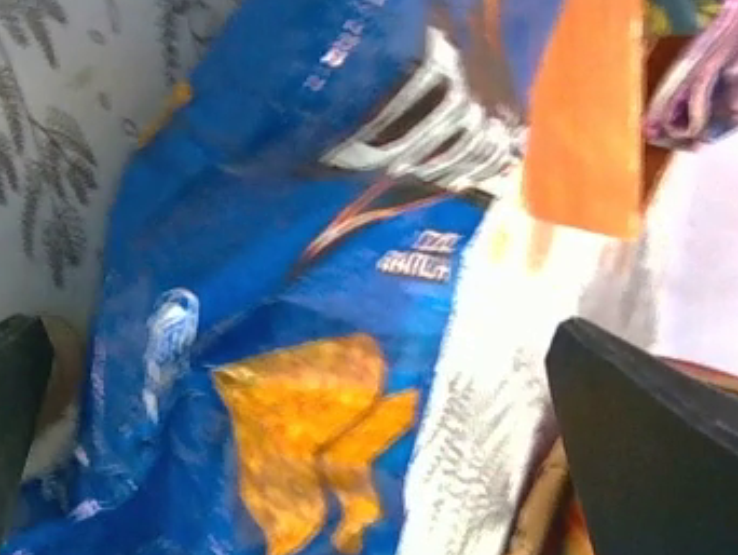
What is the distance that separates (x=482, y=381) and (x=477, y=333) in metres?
0.03

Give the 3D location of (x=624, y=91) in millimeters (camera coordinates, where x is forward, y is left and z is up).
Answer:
(310, -94, 68)

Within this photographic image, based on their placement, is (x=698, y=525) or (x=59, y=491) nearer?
(x=698, y=525)

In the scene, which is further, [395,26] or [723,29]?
[723,29]

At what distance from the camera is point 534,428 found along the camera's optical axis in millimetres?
478

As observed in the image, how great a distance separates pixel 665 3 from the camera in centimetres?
28.3

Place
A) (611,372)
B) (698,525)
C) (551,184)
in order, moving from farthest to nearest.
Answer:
(551,184) → (611,372) → (698,525)

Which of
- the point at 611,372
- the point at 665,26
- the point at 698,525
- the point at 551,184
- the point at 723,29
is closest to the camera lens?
the point at 698,525

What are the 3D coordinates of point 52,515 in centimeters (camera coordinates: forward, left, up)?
(15.5, 5.9, -4.4)

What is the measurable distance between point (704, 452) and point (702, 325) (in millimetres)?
731

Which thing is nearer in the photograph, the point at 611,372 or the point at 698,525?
the point at 698,525

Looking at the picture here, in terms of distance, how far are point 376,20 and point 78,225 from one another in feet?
0.23

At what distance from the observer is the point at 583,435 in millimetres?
136

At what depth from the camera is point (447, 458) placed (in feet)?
1.22

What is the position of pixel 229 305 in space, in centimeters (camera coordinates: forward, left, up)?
(14.8, 2.5, -0.5)

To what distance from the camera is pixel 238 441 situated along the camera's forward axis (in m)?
0.15

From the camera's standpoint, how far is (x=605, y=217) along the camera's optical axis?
1.179 feet

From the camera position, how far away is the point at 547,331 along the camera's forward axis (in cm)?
45.6

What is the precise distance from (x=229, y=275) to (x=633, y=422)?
69 millimetres

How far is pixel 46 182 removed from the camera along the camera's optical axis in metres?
0.15

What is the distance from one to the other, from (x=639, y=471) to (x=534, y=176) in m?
0.26

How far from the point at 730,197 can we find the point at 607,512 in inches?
23.62

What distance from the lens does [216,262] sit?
14.5cm
